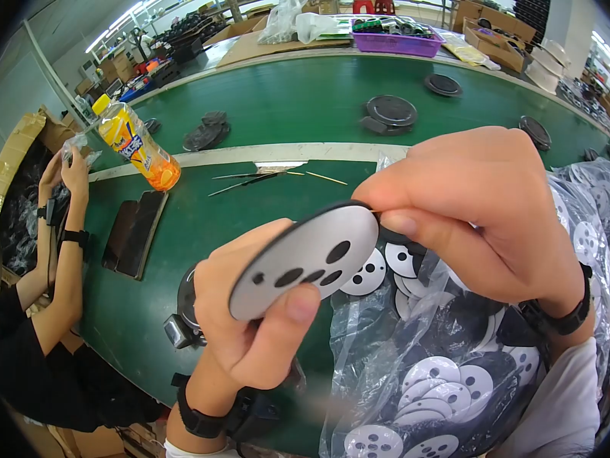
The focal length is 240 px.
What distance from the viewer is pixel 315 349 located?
23.0 cm

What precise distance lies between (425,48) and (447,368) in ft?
2.367

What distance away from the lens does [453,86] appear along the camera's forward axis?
376mm

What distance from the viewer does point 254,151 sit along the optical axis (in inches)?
14.77

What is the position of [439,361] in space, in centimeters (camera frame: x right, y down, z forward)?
(13.3, 13.4, 17.9)

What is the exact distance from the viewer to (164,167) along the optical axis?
34.5 centimetres

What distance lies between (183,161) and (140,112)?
790 millimetres

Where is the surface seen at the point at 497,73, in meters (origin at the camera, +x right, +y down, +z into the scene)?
(0.582, -0.476, 0.408)

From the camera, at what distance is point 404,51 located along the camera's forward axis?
469 mm

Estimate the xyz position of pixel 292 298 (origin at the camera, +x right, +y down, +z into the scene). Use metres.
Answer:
(-0.005, 0.025, 0.083)

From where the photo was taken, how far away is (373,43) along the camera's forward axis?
471 millimetres

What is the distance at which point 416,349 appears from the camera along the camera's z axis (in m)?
0.193

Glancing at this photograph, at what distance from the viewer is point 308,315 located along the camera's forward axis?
86 millimetres

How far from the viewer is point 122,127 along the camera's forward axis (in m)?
0.240
